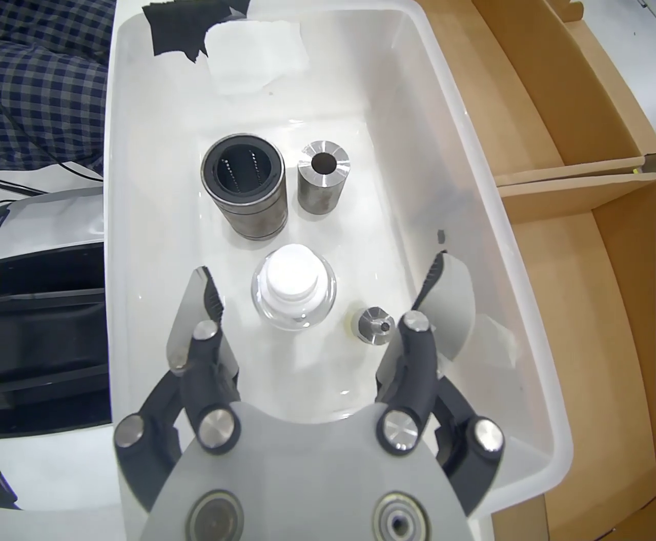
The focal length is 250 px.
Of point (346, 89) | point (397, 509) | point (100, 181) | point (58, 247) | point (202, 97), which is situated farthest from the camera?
point (100, 181)

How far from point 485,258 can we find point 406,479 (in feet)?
0.390

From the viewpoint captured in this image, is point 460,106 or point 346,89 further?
point 346,89

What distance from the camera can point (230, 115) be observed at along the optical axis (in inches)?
8.61

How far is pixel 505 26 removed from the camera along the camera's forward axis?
0.270 metres

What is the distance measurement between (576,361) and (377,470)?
276mm

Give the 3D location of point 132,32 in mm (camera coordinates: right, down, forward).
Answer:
(-114, -139, 139)

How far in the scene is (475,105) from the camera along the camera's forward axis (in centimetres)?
25.8

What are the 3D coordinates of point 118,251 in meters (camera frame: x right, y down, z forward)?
(-0.096, -0.003, 0.116)

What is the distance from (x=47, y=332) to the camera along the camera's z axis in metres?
0.427

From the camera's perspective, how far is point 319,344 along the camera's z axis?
196mm

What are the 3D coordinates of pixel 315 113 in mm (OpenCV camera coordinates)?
(-2, -140, 235)

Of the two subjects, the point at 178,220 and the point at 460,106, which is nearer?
the point at 460,106

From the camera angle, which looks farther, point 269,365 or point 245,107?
point 245,107

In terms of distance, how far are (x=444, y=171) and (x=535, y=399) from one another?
133mm

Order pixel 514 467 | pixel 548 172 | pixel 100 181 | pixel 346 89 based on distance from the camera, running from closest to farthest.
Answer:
1. pixel 514 467
2. pixel 548 172
3. pixel 346 89
4. pixel 100 181

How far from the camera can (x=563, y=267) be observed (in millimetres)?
221

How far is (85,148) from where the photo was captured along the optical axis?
0.362 meters

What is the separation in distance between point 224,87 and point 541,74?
34.1 centimetres

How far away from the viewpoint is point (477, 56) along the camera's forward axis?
275 mm

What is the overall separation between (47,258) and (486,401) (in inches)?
25.77

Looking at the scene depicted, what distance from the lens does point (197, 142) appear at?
0.226 metres

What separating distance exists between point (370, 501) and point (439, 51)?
21.7 centimetres
